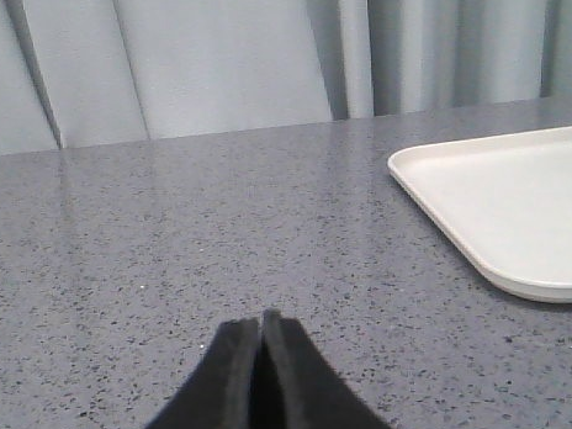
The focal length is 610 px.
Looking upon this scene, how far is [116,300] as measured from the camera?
0.31m

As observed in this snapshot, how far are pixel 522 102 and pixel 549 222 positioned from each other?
289 millimetres

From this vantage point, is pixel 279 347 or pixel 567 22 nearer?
pixel 279 347

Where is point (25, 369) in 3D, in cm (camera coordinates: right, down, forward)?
(-11.4, 6.7, 26.1)

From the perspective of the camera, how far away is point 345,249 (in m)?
0.34

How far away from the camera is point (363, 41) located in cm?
55.9

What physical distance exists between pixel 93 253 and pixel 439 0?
0.39m

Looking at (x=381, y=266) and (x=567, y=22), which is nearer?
(x=381, y=266)

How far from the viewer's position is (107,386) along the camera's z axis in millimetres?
246

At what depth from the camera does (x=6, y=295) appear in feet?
1.06

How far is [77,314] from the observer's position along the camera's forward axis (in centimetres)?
29.9

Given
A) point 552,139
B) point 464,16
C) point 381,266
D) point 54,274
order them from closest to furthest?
point 381,266 → point 54,274 → point 552,139 → point 464,16

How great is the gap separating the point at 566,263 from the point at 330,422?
0.27 meters

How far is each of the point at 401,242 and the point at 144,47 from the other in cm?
32.3

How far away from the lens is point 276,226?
0.38 m

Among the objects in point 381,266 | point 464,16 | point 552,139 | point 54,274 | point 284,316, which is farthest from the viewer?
point 464,16

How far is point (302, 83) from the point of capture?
1.882 ft

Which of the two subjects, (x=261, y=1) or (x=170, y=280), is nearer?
(x=170, y=280)

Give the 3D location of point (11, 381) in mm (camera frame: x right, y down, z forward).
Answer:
(-116, 71, 254)

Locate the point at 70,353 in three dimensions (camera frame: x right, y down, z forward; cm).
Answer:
(-9.7, 6.2, 27.0)

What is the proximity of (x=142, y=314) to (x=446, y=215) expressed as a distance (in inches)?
7.50

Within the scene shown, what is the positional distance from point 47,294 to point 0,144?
0.31 metres

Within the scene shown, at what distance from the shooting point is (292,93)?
1.893 ft
